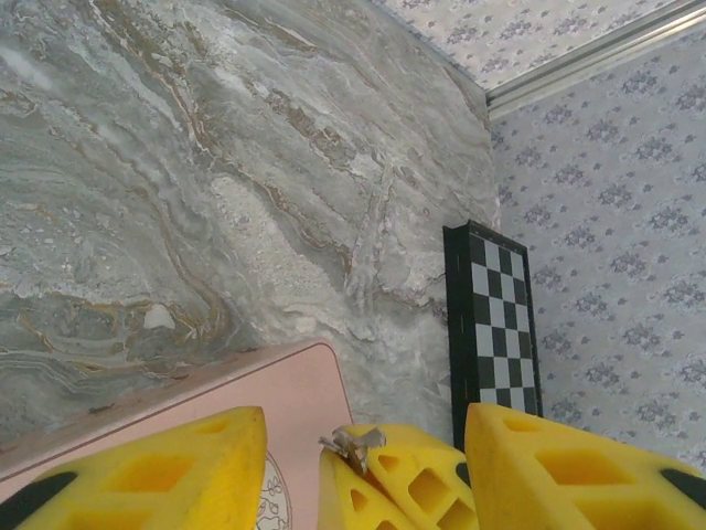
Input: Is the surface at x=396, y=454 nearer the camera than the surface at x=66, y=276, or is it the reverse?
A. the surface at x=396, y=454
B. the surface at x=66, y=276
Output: A
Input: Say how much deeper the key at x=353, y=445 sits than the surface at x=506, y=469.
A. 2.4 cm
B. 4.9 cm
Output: B
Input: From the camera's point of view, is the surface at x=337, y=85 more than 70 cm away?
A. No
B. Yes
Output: A
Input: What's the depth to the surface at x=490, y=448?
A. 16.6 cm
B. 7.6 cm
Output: B
